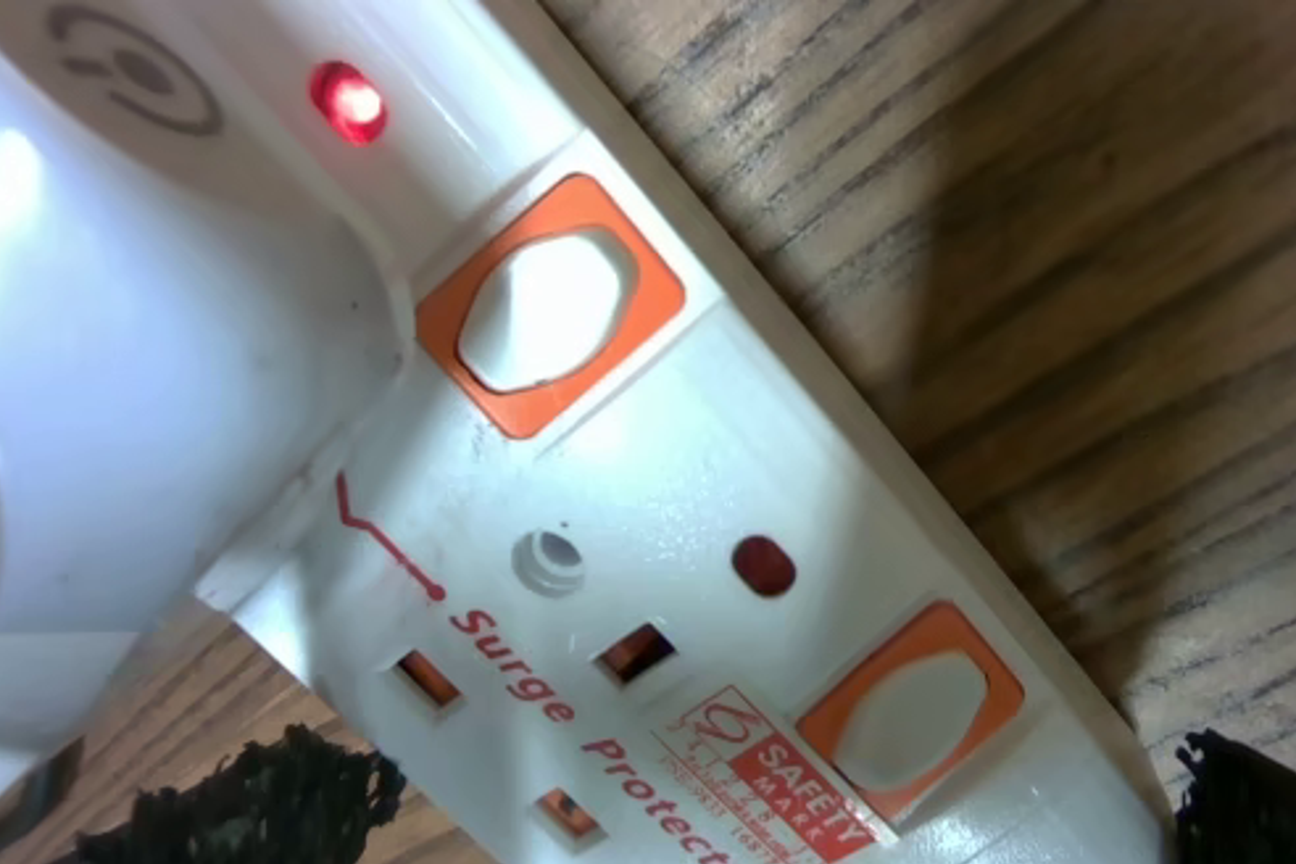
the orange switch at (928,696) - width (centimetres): 2.0
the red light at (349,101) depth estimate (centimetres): 7.1
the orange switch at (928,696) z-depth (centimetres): 8.8
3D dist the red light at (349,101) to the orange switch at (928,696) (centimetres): 7.7
